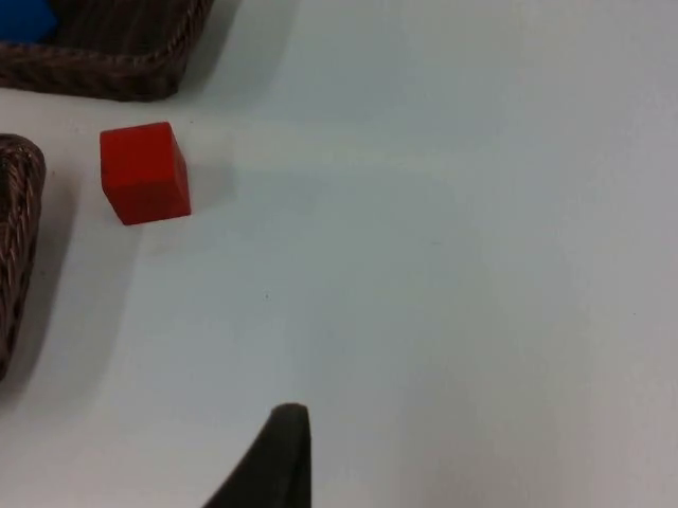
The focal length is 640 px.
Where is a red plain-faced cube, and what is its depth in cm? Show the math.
Position in the image: (144, 180)
Endpoints: (136, 126), (151, 220)
Span in the image = √((151 - 136)² + (220 - 126)²) = 95 px
Real span ≈ 6.5 cm
Depth = focal length · real span / span in the image = 640 · 6.5 / 95 = 43.8 cm
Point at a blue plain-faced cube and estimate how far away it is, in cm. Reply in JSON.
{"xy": [27, 20], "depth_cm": 52.3}
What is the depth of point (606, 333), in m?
0.411
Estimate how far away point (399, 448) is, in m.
0.380
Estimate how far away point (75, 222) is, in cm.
46.7
